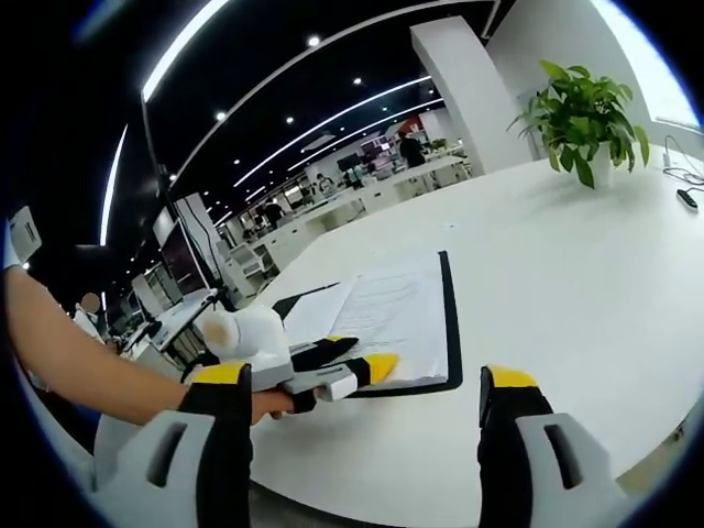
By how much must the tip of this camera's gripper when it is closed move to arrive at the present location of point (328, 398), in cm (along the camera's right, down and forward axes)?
(-3.6, 6.2, 7.3)

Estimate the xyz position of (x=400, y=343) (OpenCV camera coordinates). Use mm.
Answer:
(49, 91, 276)

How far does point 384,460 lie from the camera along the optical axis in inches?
6.22

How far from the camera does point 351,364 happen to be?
0.226 metres

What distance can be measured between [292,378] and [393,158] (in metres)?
5.094

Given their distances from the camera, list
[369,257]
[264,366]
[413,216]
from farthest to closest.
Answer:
[413,216], [369,257], [264,366]

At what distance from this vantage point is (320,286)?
60.8 cm

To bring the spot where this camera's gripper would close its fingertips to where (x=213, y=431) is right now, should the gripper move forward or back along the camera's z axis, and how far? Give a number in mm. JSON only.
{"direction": "back", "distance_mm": 55}

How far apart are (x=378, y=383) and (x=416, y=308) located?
12.9 cm

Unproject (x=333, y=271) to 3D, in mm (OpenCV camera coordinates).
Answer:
(-79, 3, 670)

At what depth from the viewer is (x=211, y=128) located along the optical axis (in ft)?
7.924

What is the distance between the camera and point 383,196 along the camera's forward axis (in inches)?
94.65

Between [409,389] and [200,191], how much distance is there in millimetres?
6059

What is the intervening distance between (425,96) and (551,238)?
21.601ft

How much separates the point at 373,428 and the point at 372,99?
18.205 feet

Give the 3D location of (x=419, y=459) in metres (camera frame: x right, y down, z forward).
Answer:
(0.050, 0.163, 0.146)

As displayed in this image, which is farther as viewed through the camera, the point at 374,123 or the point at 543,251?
the point at 374,123

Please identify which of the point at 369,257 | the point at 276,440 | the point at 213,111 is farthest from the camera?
the point at 213,111

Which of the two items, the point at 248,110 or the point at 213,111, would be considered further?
the point at 248,110

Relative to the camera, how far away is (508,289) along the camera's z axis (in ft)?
0.904

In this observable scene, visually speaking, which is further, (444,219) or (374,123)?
(374,123)

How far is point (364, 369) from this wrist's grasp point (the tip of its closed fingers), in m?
0.107

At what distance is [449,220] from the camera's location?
611mm

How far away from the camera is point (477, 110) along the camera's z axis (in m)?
1.930

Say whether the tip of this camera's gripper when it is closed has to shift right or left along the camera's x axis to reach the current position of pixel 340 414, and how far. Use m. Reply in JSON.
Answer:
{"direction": "left", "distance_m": 0.028}

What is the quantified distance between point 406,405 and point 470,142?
290.3 cm

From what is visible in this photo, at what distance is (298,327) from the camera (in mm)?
450
